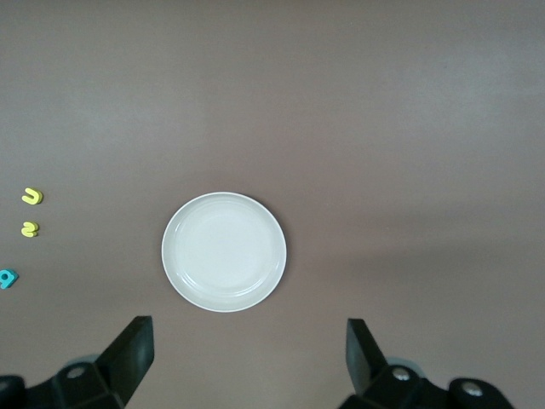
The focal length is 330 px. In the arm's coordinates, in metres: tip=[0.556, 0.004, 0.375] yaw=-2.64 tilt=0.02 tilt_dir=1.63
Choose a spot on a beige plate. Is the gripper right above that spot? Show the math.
Beige plate: at (224, 252)
Where the gripper would land: (267, 214)
Offset right in the image ≈ -0.071 m
Offset up in the image ≈ -0.065 m
Image right, in the arm's axes = (cos(yaw), sin(yaw)) = (cos(-2.64), sin(-2.64)) = (-0.877, -0.481)
Image up, in the arm's axes = (-sin(yaw), cos(yaw)) = (0.481, -0.877)
Move = offset right × image right + offset up × image up = -0.071 × (-0.877, -0.481) + (-0.065) × (0.481, -0.877) = (0.031, 0.091) m
New position = tip + move = (0.556, 0.004) + (0.031, 0.091) = (0.587, 0.095) m
Distance to move = √(0.031² + 0.091²) = 0.096 m
Lined up (within 0.02 m)? 0.096 ≥ 0.02, so no
